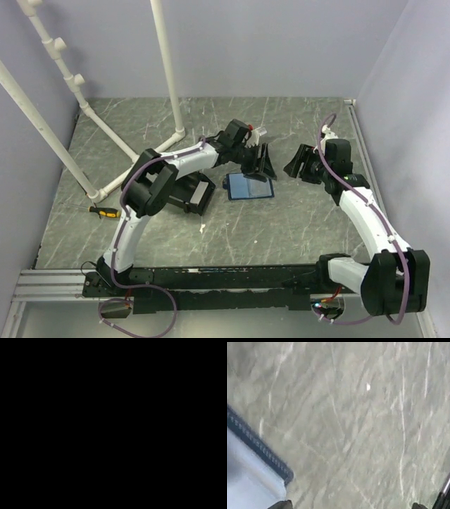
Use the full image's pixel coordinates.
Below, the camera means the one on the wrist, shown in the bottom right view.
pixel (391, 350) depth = 28.8 cm
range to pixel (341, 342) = 24.0 cm
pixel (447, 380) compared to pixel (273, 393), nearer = Pixel (273, 393)
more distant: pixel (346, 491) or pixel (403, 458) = Pixel (403, 458)
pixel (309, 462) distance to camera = 23.3 cm
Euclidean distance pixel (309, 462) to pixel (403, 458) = 13.0 cm
